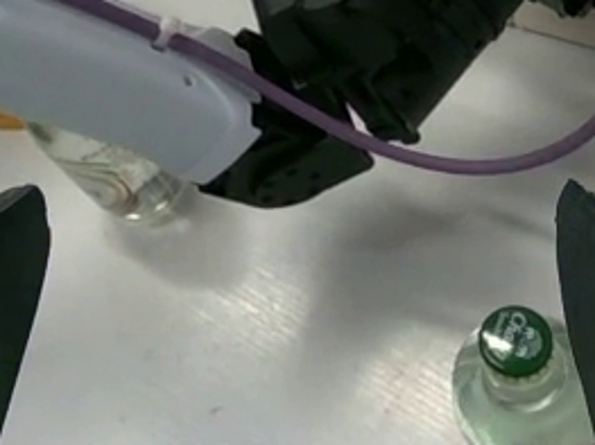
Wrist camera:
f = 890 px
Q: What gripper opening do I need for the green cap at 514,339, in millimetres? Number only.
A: 27
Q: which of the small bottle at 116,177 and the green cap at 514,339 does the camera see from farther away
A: small bottle
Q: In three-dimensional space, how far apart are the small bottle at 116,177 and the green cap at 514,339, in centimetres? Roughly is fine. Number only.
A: 30
